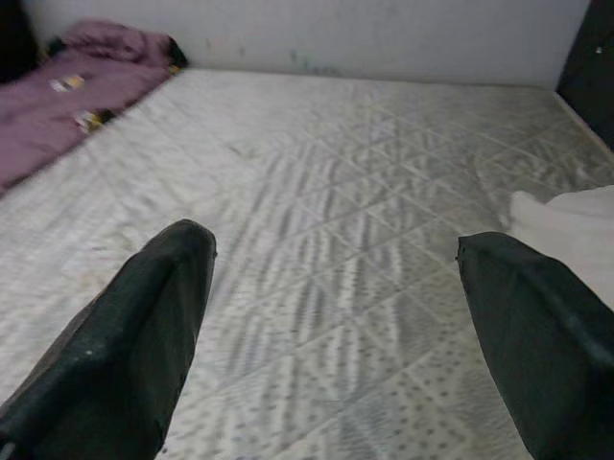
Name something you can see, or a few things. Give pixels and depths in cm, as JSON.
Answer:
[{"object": "pillow", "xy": [572, 225], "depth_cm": 55.9}]

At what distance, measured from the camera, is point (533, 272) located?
73 mm

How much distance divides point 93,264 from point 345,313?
41.7 cm

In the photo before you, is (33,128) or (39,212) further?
(33,128)

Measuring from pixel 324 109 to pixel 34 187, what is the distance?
2.380 ft

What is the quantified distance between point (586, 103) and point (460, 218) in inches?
24.37

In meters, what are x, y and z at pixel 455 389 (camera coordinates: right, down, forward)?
(0.181, 0.198, 0.474)

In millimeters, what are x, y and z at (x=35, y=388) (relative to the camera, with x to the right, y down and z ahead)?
(-37, 22, 54)

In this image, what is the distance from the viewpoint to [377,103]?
44.99 inches

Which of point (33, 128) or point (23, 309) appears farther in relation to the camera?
point (33, 128)

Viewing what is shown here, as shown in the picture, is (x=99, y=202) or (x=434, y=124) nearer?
(x=99, y=202)

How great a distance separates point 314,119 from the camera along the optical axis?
105.7 centimetres

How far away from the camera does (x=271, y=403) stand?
457 mm

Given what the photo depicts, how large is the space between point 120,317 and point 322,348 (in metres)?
0.480

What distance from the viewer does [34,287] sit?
23.69 inches

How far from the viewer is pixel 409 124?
103.0 centimetres

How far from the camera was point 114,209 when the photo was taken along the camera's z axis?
0.753 m

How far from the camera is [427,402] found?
46.1 centimetres
